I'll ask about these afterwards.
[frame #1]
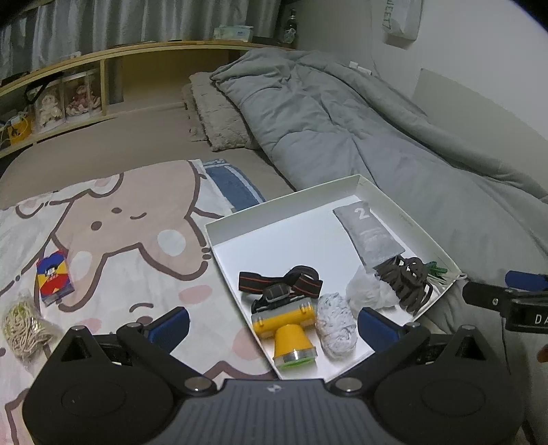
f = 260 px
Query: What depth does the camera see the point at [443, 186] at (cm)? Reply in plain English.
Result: I'd say 40.3 centimetres.
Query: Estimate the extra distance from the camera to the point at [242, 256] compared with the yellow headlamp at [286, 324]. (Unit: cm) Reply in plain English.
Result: My estimate is 11.4 centimetres.
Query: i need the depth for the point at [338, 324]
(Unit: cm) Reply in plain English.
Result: Somewhere near 28.5 centimetres.
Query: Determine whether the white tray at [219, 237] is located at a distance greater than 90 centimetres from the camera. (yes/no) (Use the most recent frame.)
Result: No
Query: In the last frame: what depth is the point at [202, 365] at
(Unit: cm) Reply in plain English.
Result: Maybe 27.2 centimetres.
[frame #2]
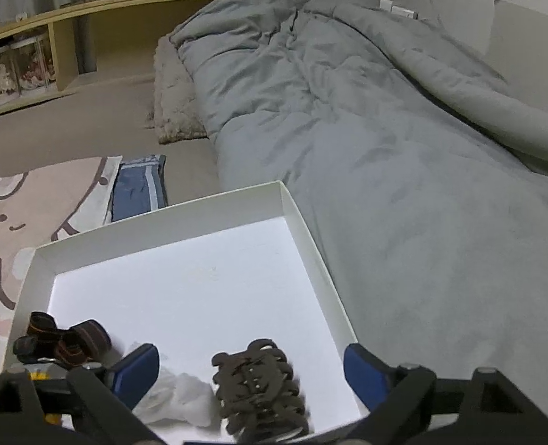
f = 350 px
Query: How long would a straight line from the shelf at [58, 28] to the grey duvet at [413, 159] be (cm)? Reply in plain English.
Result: Somewhere around 113.8 centimetres.
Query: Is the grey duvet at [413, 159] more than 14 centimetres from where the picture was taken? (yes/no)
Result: Yes
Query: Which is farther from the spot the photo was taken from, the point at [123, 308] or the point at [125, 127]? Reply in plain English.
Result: That would be the point at [125, 127].
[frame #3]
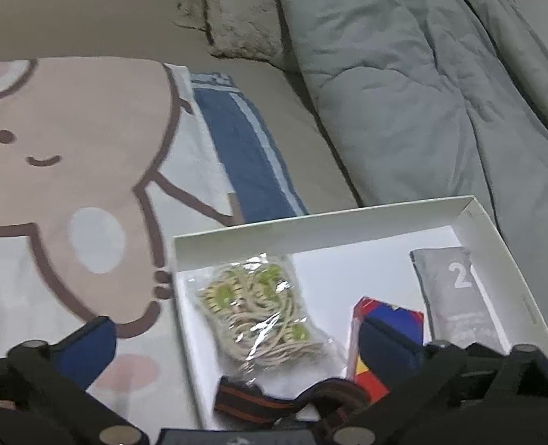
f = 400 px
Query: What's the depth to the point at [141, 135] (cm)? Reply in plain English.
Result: The point at [141, 135] sits about 37.8 centimetres away.
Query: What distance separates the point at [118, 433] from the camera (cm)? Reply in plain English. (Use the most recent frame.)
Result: Roughly 5.9 centimetres.
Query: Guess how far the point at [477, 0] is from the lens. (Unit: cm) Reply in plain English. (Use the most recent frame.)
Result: Close to 58.8 centimetres.
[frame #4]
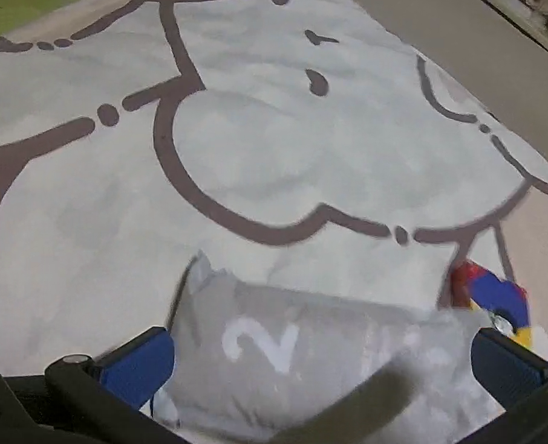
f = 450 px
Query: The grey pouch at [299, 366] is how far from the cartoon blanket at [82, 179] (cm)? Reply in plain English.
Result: I'd say 13.5 centimetres.
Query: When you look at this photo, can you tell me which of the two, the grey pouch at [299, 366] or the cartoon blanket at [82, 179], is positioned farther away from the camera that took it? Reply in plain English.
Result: The cartoon blanket is deeper.
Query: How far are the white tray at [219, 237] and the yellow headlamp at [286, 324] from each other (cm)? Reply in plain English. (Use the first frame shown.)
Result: Estimated: 18.8 centimetres.
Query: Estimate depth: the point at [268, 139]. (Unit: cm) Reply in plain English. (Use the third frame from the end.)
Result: Roughly 50.9 centimetres.
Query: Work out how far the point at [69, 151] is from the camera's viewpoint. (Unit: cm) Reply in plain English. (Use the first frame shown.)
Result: Approximately 59.5 centimetres.
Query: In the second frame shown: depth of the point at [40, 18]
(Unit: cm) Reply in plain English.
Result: Approximately 77.7 centimetres.
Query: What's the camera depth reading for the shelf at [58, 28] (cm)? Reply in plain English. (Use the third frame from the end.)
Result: Roughly 86.0 centimetres from the viewpoint.
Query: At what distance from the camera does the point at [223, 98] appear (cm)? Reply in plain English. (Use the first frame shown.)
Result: It's roughly 71.2 centimetres from the lens.
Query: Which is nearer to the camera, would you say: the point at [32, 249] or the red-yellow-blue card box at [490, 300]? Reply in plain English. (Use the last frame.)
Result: The point at [32, 249] sits closer.
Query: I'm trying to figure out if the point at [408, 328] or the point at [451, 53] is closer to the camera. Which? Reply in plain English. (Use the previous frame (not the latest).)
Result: It's the point at [408, 328].
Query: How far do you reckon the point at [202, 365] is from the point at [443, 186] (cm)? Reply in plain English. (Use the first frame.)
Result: Approximately 50.3 centimetres.
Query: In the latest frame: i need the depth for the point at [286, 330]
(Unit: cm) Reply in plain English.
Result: Around 17.7 centimetres.
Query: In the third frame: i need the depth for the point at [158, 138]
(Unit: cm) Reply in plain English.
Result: About 38.2 centimetres.
